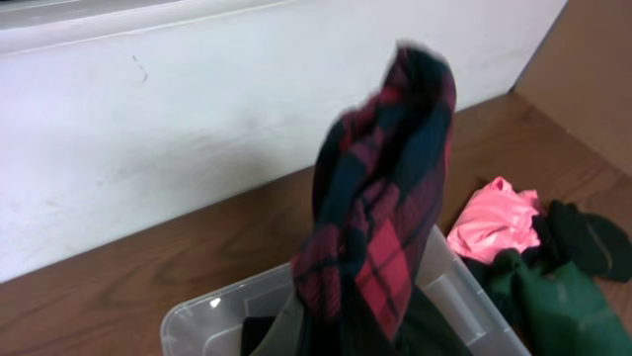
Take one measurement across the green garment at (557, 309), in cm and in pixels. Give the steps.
True size ≈ 13.2 cm
Endpoints: (526, 334), (593, 282)
Size in the image = sqrt((593 - 526)^2 + (334 - 282)^2) = 85 px
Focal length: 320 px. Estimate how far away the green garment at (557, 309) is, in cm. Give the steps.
Distance from the camera = focal length * true size / size in the image = 320 * 13.2 / 85 = 49.7 cm
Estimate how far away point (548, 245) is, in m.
0.55
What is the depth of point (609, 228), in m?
0.57
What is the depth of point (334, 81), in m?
0.56
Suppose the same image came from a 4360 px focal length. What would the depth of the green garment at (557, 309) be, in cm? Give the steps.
Distance from the camera = focal length * true size / size in the image = 4360 * 13.2 / 85 = 677.1 cm
